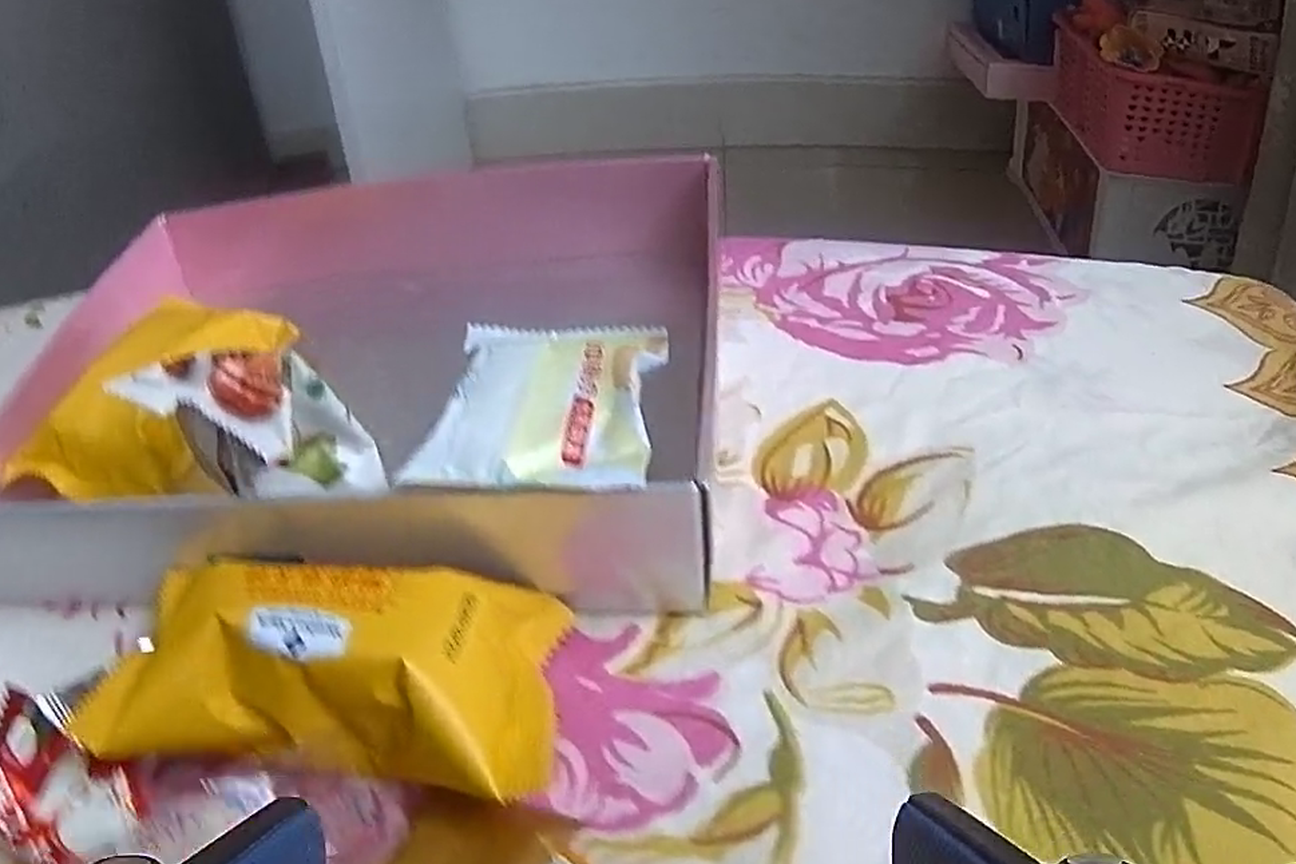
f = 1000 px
What's the depth of the yellow packet near (383,673) in this frame? Roughly is fine.
Answer:
22 cm
The yellow packet near (383,673): how wide? Roughly is fine.
Answer:
5 cm
The pink box near (383,274) is how far from the yellow packet near (383,673)? Roughly is fine.
Answer:
26 cm
